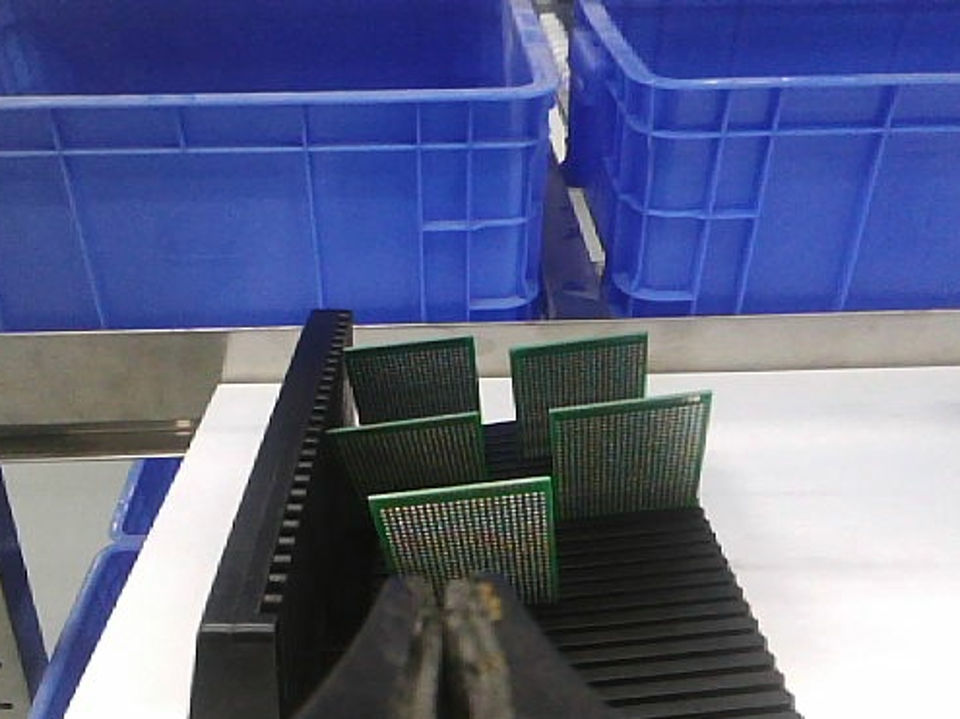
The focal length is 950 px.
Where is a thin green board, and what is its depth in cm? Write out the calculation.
Location: (629, 456)
Endpoints: (552, 464), (705, 448)
Size in pixels = √((705 − 552)² + (464 − 448)²) = 154 px
Physical size ≈ 5.9 cm
Depth = focal length × physical size / size in pixels = 950 × 5.9 / 154 = 36.4 cm
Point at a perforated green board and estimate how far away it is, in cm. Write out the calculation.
Location: (445, 533)
Endpoints: (387, 552), (553, 538)
Size in pixels = √((553 − 387)² + (552 − 538)²) = 167 px
Physical size ≈ 5.7 cm
Depth = focal length × physical size / size in pixels = 950 × 5.7 / 167 = 32.4 cm
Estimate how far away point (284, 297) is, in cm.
58.0
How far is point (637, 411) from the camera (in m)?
0.352
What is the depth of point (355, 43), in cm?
77.3
